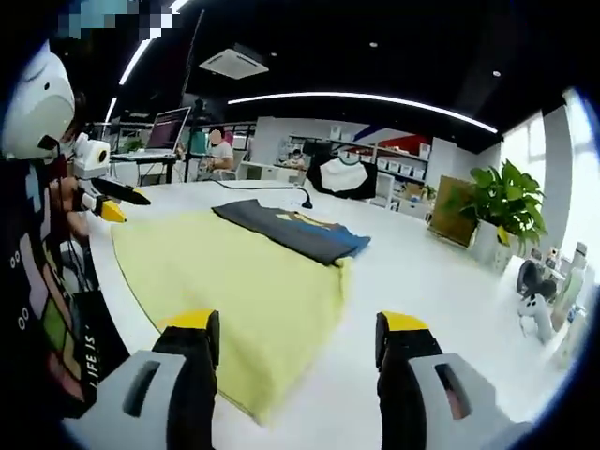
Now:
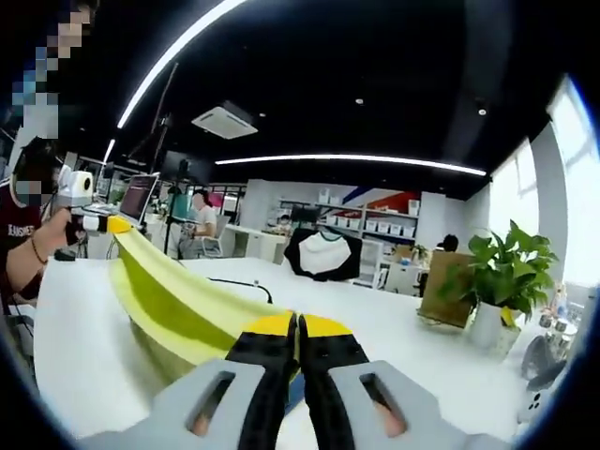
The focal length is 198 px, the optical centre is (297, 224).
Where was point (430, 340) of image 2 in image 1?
[439, 244]
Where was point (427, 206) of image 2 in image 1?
[438, 152]
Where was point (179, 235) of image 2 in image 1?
[196, 171]
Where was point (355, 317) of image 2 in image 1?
[377, 220]
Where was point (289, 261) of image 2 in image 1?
[310, 181]
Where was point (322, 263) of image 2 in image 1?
[341, 184]
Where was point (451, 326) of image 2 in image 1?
[457, 243]
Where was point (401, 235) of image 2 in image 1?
[411, 176]
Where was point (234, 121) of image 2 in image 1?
[245, 61]
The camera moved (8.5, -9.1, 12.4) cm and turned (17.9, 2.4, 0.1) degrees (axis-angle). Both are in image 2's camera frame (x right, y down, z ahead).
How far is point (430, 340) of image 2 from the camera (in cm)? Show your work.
In image 1: (439, 244)
Lens distortion: too large to triangulate
Depth ≈ 38.3 cm
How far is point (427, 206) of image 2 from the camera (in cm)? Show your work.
In image 1: (438, 152)
Lens distortion: too large to triangulate
Depth ≈ 425.3 cm
